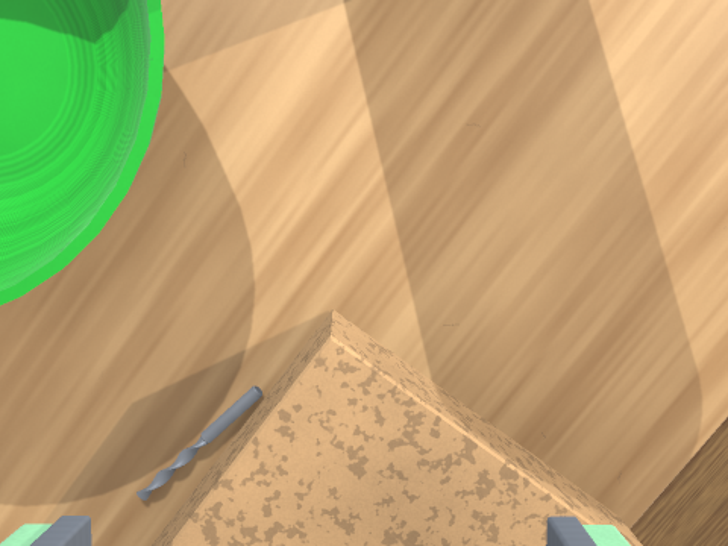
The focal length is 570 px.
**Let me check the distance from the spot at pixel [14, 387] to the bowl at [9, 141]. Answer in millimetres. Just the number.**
79

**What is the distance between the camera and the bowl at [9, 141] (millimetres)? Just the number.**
170

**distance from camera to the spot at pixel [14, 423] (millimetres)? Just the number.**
189

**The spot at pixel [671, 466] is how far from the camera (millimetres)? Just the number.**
201

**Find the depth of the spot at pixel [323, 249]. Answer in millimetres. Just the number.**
183

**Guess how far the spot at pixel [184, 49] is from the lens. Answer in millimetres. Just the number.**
171

